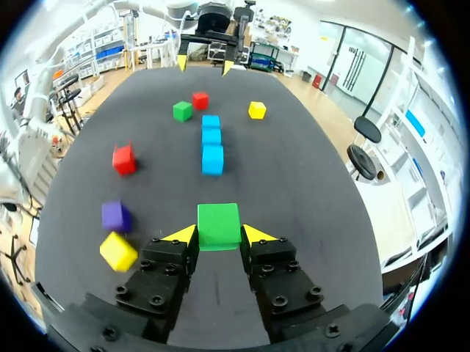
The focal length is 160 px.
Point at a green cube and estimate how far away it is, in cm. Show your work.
Location: (219, 230)
Opposite edges: (197, 226), (240, 226)
Apparent span = 240 - 197 = 43 px
Actual span ~ 2.8 cm
Distance = focal length * actual span / apparent span = 160 * 2.8 / 43 = 10.4 cm
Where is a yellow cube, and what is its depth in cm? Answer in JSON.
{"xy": [116, 251], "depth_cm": 12.1}
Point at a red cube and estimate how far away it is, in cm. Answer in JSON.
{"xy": [200, 97], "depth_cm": 32.9}
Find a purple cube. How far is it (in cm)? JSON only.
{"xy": [114, 214], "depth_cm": 14.6}
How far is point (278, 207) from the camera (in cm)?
22.0
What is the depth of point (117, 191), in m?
0.196
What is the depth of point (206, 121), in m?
0.272
